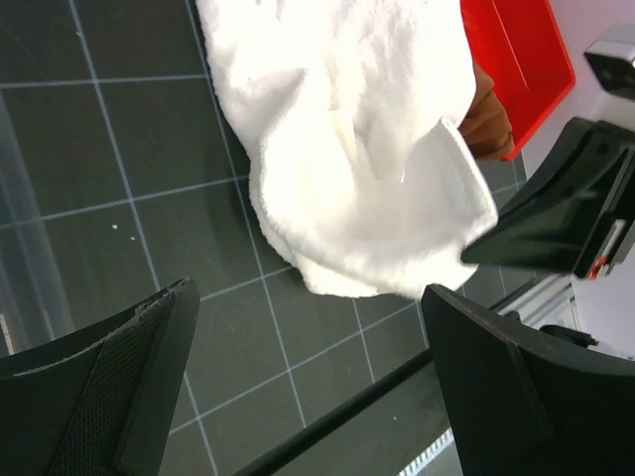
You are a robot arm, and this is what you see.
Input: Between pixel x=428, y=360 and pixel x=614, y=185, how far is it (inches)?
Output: approx. 14.6 inches
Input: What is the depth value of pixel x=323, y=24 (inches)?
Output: approx. 15.6 inches
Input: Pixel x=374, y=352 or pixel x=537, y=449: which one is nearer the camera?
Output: pixel x=537, y=449
